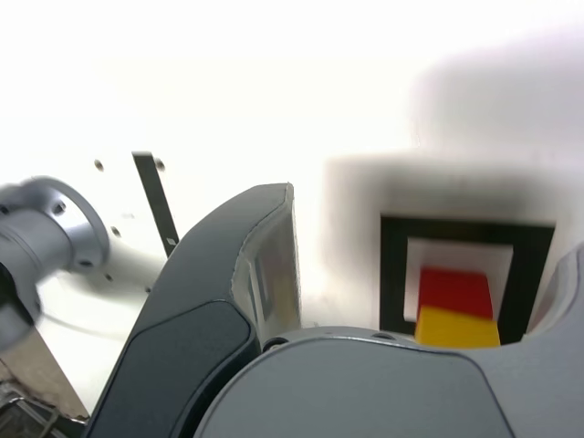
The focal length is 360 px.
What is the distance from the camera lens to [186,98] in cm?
24.0

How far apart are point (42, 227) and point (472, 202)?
1.117 ft

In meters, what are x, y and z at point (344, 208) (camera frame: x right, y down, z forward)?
(0.037, -0.007, 0.240)

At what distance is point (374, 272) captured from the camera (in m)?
0.256

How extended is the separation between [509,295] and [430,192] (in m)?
0.088

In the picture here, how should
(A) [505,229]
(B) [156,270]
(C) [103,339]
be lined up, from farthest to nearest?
(C) [103,339]
(B) [156,270]
(A) [505,229]

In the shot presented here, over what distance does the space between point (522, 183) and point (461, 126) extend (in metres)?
0.047

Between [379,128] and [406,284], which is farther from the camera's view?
[406,284]

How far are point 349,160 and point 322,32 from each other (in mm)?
74

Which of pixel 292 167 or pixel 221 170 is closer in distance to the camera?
pixel 292 167

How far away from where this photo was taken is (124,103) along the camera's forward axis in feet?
0.851

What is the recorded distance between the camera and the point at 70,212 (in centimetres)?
32.0

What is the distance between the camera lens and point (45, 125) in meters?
0.297

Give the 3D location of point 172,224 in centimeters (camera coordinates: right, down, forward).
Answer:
(-9.9, 0.4, 30.2)

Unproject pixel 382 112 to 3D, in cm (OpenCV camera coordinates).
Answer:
(5.3, -6.1, 20.2)

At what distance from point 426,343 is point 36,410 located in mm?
2035

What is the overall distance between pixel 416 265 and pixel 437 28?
0.144 m

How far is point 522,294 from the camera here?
22.6cm

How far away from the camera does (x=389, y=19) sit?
0.588 ft

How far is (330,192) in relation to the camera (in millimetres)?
238

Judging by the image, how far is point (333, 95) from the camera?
0.207 metres

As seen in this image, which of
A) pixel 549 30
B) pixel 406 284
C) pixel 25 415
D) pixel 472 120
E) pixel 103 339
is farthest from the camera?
pixel 25 415

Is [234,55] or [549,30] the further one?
[234,55]
